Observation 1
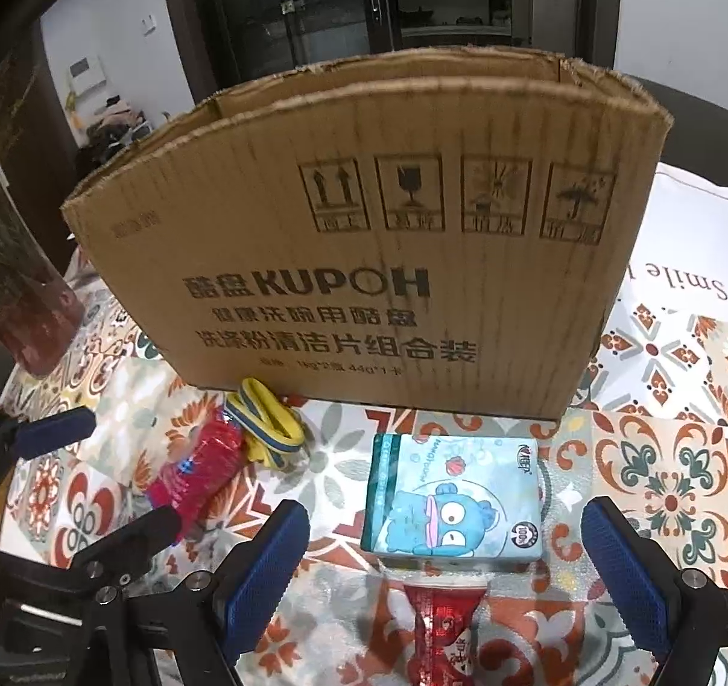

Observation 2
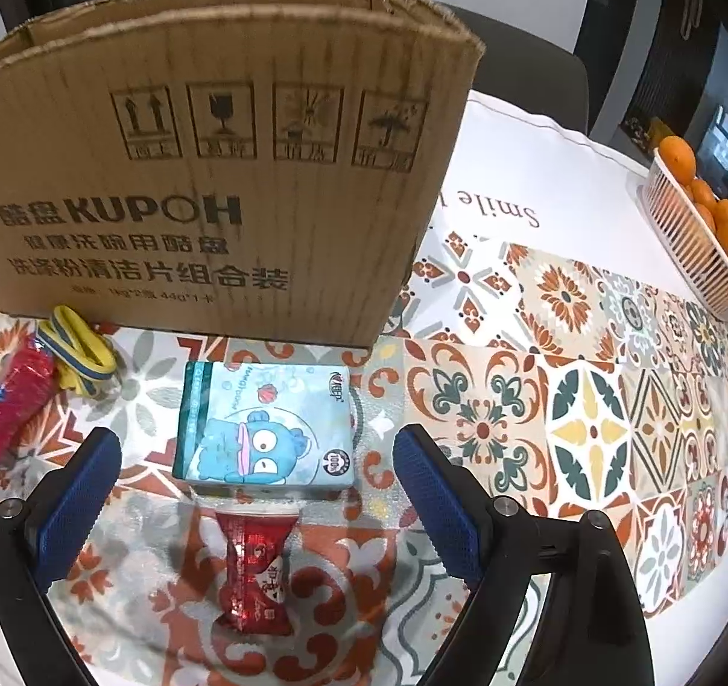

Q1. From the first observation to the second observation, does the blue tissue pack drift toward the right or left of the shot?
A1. left

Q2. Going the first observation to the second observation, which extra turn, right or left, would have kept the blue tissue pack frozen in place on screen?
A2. left

